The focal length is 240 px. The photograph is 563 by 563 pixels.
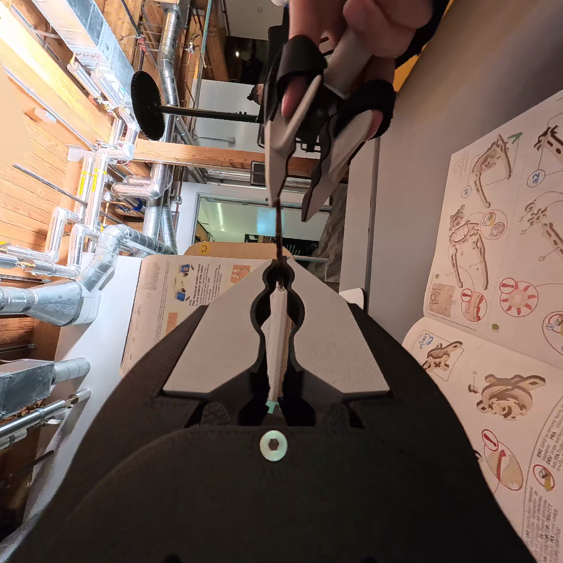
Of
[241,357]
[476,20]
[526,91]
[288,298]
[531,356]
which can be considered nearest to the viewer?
[241,357]

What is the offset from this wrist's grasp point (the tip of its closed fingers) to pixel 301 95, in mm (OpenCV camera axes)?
(14, -109, 3)

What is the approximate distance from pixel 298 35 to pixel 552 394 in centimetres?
25.6

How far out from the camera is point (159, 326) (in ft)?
1.493

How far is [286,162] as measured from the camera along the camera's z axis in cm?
17.8

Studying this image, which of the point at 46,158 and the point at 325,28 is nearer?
the point at 325,28

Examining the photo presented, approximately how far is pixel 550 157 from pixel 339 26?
15.8 cm

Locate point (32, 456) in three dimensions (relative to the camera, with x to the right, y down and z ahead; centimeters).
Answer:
(-258.9, 182.5, 246.1)

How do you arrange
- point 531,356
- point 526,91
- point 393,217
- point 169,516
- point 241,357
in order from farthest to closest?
point 393,217 → point 526,91 → point 531,356 → point 241,357 → point 169,516

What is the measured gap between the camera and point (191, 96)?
443.7 centimetres

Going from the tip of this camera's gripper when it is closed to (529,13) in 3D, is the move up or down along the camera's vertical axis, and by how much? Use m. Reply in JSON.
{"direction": "up", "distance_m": 0.167}

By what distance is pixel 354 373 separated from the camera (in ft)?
0.226

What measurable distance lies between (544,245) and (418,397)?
143 mm

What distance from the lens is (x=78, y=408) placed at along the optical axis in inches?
99.22

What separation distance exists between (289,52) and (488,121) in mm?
160

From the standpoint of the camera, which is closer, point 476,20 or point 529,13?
point 529,13

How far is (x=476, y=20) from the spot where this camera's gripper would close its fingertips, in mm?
283

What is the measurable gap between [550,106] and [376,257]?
0.236m

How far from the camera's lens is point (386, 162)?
0.367m

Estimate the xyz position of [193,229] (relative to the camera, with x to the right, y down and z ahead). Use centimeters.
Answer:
(-152.1, -89.6, 409.0)

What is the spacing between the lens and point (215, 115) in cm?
172.1

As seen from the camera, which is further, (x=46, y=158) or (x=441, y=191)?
(x=46, y=158)

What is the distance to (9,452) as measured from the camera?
243.6cm

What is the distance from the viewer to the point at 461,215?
0.200 metres

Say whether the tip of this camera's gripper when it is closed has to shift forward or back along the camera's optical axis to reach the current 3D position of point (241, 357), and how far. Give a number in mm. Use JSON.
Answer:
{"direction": "back", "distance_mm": 79}

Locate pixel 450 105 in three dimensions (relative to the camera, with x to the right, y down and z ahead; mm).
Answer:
(165, -171, 230)

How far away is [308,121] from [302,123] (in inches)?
0.45
